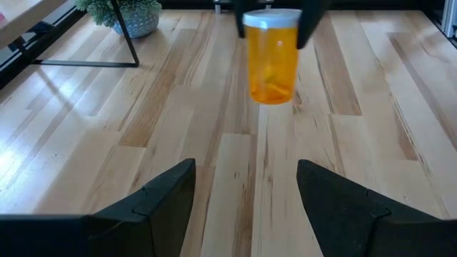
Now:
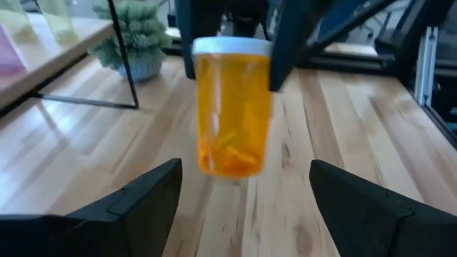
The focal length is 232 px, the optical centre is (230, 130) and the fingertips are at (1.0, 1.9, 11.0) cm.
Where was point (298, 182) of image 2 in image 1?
[310, 126]
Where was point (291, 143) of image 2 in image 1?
[302, 89]
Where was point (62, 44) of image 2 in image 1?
out of view
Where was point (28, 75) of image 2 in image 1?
[8, 24]
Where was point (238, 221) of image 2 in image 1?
[249, 168]
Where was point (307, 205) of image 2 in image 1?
[321, 149]
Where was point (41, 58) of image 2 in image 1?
[21, 7]
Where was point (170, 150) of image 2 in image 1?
[175, 104]
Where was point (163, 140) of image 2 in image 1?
[168, 95]
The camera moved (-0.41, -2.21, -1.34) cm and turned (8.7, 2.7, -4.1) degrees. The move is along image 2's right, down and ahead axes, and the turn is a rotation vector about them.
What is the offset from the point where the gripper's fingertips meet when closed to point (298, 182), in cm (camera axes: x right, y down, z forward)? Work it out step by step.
Match in image 1: (310, 126)
Lens distortion: small
With the camera's turn undone = (310, 126) rotated by (-8.7, -2.7, 4.1) degrees = (298, 167)
Parallax in y = 167 - 182 = -15 px
Pixels from centre = 167 - 130 = 37 px
Depth = (focal length * move down - pixels from centre * move ahead) / parallax = (232 * (-2.21) - 37 * (-1.34)) / (-15) = (-512.72 - (-49.58)) / (-15) = -463.14 / (-15) = 30.9 cm
Right of the camera = (x - centre x) * depth / focal length = (298 - 230) * 30.9 / 232 = 9.1 cm
Down from the camera = (y - centre y) * depth / focal length = (182 - 130) * 30.9 / 232 = 6.9 cm
From the fingertips = (right, down, depth) - fingertips = (9.1, 6.9, 30.9) - (1.0, 1.9, 11.0) = (8.1, 5.0, 19.9) cm
Would the fingertips close on that exact spot? no
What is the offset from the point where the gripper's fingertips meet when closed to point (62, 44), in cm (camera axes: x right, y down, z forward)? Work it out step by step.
Match in image 1: out of view, so can't triangulate
Depth by eye: about 25.1 cm
Right of the camera: about -18.4 cm
Down from the camera: about -9.4 cm
From the fingertips = (right, down, depth) - fingertips = (-18.4, -9.4, 25.1) - (1.0, 1.9, 11.0) = (-19.4, -11.3, 14.1) cm
Would the fingertips close on that exact spot? no
